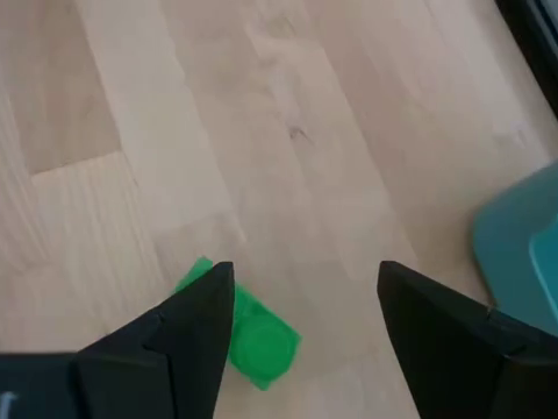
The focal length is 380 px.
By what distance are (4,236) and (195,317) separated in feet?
0.513

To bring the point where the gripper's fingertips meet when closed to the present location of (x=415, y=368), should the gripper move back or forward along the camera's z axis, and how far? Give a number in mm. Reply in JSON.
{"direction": "back", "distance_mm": 24}

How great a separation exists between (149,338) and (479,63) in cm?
30.1

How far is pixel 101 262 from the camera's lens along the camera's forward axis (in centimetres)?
18.2

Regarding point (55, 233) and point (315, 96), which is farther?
point (315, 96)

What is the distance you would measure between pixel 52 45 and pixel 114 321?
15.4 cm

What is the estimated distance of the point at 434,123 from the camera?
252 millimetres

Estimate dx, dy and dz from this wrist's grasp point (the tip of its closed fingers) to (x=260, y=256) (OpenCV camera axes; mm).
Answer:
(-18, 6, 93)

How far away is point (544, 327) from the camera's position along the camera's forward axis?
18.5cm

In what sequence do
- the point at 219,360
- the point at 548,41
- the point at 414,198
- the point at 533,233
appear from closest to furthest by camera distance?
the point at 219,360 < the point at 533,233 < the point at 414,198 < the point at 548,41

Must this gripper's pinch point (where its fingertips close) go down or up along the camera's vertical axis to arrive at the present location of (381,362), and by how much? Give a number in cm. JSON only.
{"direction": "down", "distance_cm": 6.3}

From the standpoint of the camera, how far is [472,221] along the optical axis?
0.238 metres

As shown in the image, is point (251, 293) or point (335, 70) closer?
point (251, 293)

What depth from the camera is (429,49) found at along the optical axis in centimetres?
26.9

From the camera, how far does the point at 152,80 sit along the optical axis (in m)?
0.213

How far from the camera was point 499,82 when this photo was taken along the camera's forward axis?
0.905 feet

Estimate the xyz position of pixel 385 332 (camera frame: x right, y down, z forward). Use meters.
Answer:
(0.058, 0.068, 0.207)

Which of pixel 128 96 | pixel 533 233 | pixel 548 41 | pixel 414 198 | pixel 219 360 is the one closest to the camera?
pixel 219 360

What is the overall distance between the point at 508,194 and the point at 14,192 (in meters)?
0.257

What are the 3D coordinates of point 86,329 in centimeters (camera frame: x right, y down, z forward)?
(-9.1, 5.7, 17.3)

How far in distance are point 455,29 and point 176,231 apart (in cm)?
24.8

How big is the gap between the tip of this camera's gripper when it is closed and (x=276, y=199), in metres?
0.107

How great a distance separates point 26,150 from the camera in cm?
18.7

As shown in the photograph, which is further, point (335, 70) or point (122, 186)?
point (335, 70)

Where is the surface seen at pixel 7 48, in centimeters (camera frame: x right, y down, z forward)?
(-14.7, -8.7, 19.8)

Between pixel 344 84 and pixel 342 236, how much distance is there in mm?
100

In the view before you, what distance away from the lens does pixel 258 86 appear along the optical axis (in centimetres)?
22.9
